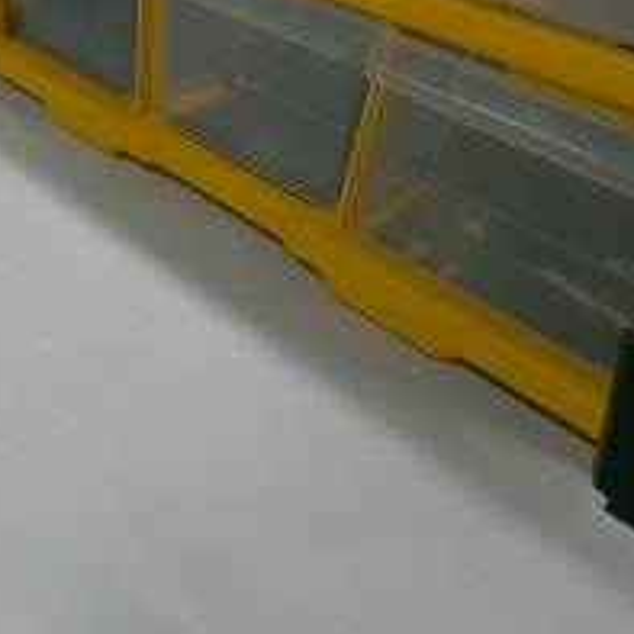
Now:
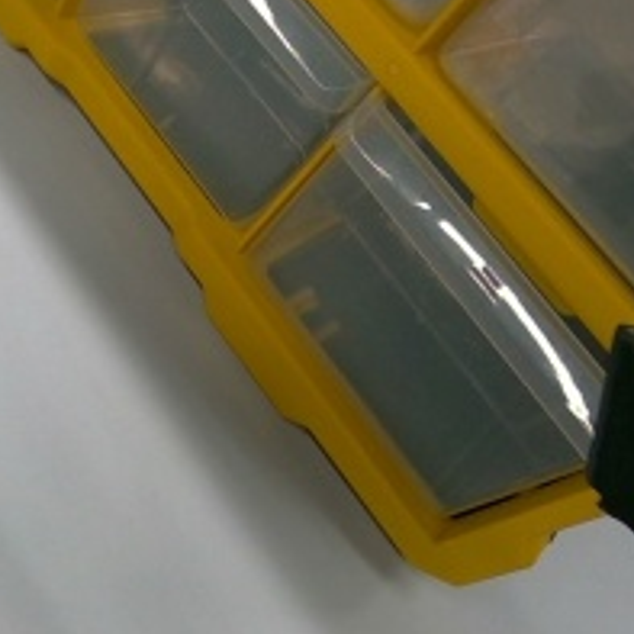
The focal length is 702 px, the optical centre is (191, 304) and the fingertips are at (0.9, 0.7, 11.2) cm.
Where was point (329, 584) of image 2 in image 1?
[527, 488]
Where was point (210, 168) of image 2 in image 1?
[295, 174]
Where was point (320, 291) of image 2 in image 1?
[430, 242]
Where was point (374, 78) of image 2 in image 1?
[382, 17]
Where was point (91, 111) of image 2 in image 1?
[186, 173]
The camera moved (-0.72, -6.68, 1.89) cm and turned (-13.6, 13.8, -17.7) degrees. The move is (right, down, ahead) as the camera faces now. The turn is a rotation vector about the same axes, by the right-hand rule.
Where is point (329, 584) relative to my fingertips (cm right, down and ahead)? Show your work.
Same point in image 1: (527, 488)
Lens distortion: small
With the camera's turn undone = (527, 488) rotated by (13.6, -13.8, 17.7) degrees = (291, 370)
Disparity in y = 370 − 584 = -214 px
Pixels from centre = 370 − 304 = 66 px
Depth = (focal length × move down − pixels from centre × move ahead) / disparity = (702 × (-6.68) − 66 × 1.89) / (-214) = (-4689.36 − 124.74) / (-214) = -4814.1 / (-214) = 22.5 cm
Right of the camera = (x − centre x) × depth / focal length = (329 − 191) × 22.5 / 702 = 4.4 cm
Down from the camera = (y − centre y) × depth / focal length = (584 − 304) × 22.5 / 702 = 9.0 cm
Offset = (right, down, depth) − fingertips = (4.4, 9.0, 22.5) − (0.9, 0.7, 11.2) = (3.5, 8.3, 11.3) cm
Between the fingers? no
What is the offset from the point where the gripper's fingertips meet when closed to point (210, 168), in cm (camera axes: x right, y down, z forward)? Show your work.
Same point in image 1: (295, 174)
Lens distortion: small
With the camera's turn undone = (295, 174) rotated by (13.6, -13.8, 17.7) degrees = (192, 10)
Disparity in y = 10 − 168 = -158 px
Pixels from centre = 10 − 304 = -294 px
Depth = (focal length × move down − pixels from centre × move ahead) / disparity = (702 × (-6.68) − (-294) × 1.89) / (-158) = (-4689.36 − (-555.66)) / (-158) = -4133.7 / (-158) = 26.2 cm
Right of the camera = (x − centre x) × depth / focal length = (210 − 191) × 26.2 / 702 = 0.7 cm
Down from the camera = (y − centre y) × depth / focal length = (168 − 304) × 26.2 / 702 = -5.1 cm
Offset = (right, down, depth) − fingertips = (0.7, -5.1, 26.2) − (0.9, 0.7, 11.2) = (-0.2, -5.8, 15.0) cm
Between the fingers? no
